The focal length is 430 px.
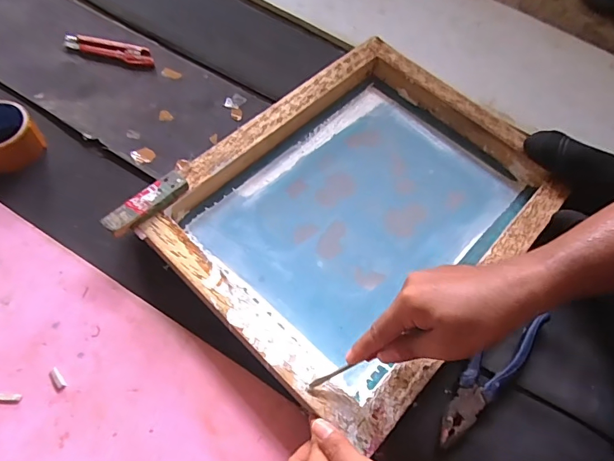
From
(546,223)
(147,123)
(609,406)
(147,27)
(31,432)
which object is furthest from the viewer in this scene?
(147,27)

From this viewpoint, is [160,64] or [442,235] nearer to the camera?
[442,235]

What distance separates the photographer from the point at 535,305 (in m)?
0.339

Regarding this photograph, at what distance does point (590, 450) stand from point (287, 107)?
529 millimetres

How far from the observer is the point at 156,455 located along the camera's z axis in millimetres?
422

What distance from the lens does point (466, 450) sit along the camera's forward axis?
445 mm

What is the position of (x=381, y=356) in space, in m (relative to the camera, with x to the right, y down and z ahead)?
(0.068, 0.115, 0.396)

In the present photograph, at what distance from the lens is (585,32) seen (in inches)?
31.23

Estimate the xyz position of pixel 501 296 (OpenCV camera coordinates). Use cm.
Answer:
(15.4, 5.2, 34.5)

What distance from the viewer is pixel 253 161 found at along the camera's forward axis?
22.63 inches

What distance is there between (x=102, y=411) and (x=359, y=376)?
0.268m

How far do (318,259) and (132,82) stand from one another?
1.291 ft

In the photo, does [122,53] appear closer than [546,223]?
No

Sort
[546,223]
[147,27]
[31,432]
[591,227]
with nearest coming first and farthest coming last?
[591,227] < [31,432] < [546,223] < [147,27]

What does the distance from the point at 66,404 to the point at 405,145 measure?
1.735ft

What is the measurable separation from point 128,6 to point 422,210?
592 mm

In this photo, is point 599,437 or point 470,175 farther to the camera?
point 470,175

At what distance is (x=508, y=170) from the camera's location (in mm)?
620

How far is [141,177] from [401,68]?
16.08 inches

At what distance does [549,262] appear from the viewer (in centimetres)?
34.5

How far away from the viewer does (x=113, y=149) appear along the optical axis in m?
0.584

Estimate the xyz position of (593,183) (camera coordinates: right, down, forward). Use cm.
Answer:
(37.1, -6.1, 57.0)

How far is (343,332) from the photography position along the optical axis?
1.623 feet
